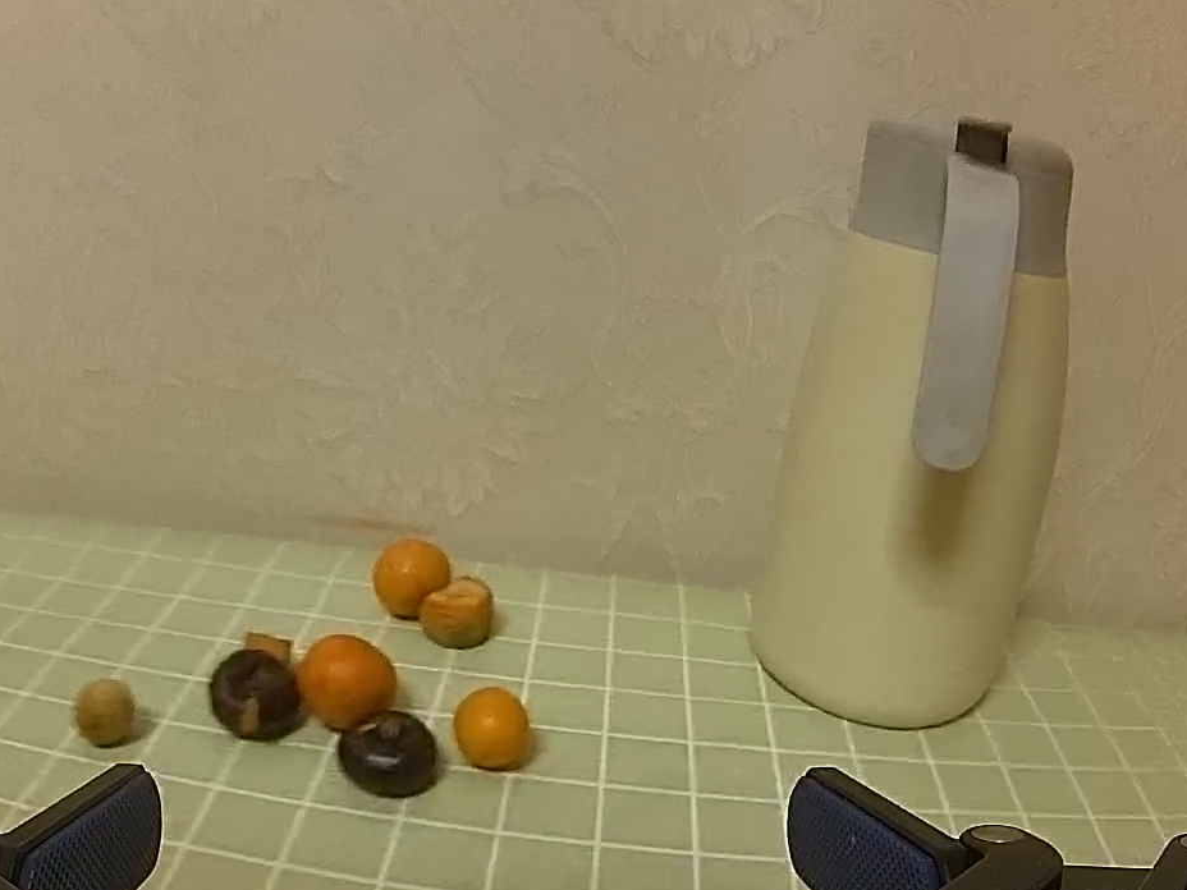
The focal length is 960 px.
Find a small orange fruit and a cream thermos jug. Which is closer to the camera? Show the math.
Small orange fruit: pixel (489, 725), depth ~ 37.1 cm
Cream thermos jug: pixel (922, 437), depth ~ 30.9 cm
Compare the depths: 30.9 < 37.1
Answer: cream thermos jug
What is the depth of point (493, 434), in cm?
53.0
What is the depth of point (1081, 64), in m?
0.385
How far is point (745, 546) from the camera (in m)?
0.533
